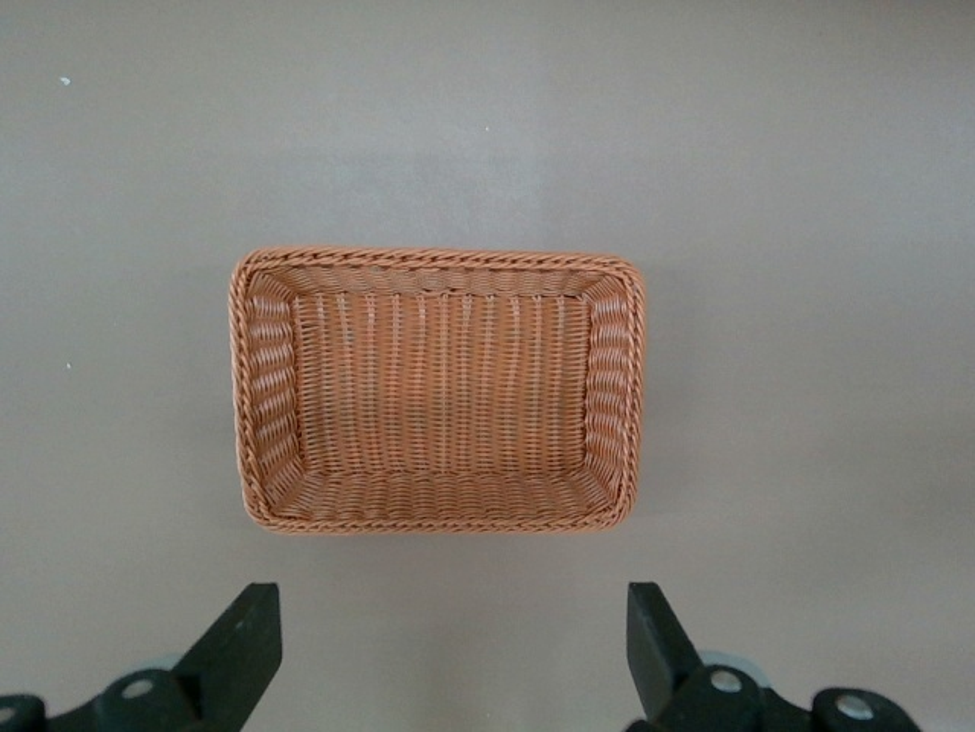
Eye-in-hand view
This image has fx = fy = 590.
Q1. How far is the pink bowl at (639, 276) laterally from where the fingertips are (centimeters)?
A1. I can't see the pink bowl here.

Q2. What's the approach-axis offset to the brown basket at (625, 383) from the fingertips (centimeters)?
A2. ~35.5cm

